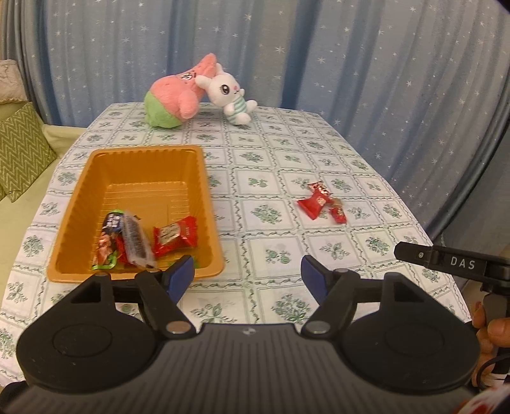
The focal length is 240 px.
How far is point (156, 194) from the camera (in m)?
0.41
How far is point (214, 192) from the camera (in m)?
0.44
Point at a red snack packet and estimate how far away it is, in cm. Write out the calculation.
Location: (179, 235)
Edge pixels: (171, 224), (178, 248)
Size in pixels = sqrt((178 - 171)**2 + (248 - 224)**2) = 25 px
Real size ~ 3.4 cm
Distance = focal length * real size / size in pixels = 240 * 3.4 / 25 = 32.6 cm
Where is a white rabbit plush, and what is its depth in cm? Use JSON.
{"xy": [223, 91], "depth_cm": 57.6}
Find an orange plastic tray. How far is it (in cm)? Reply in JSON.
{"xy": [160, 184], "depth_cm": 42.6}
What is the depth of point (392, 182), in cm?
114.7
